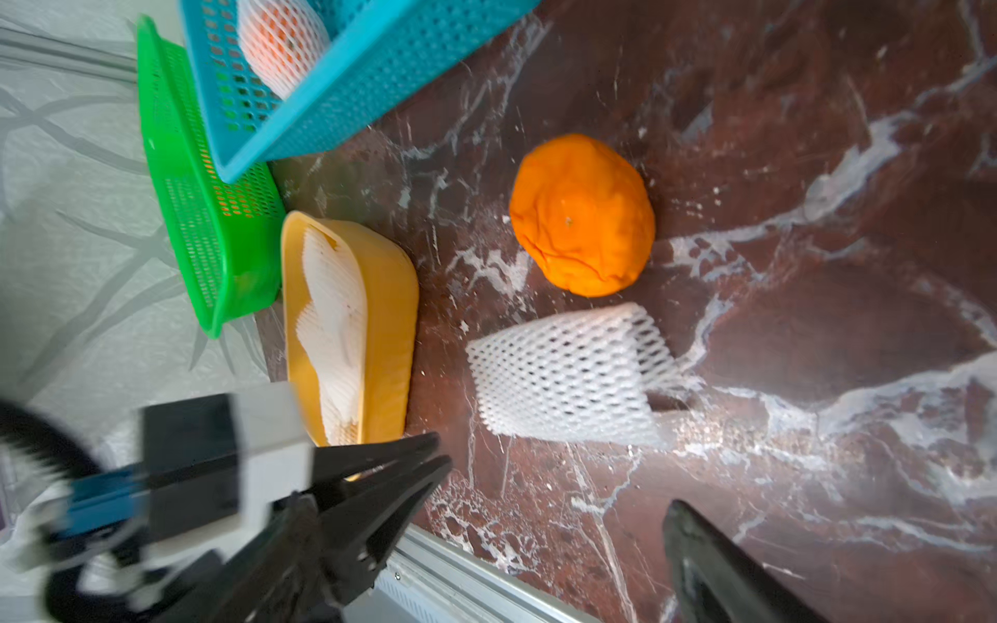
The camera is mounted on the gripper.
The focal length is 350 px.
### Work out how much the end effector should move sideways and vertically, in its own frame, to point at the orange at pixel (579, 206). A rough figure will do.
2 inches to the right / 2 inches up.

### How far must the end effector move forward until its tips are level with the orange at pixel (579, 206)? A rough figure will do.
4 inches.

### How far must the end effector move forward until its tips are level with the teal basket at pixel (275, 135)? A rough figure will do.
8 inches.

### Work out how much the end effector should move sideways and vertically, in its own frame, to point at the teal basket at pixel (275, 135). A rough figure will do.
6 inches to the left / 3 inches up.

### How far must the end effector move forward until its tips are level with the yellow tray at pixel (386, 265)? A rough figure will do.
9 inches.

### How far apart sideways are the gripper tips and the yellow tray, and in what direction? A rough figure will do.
3 inches to the left.

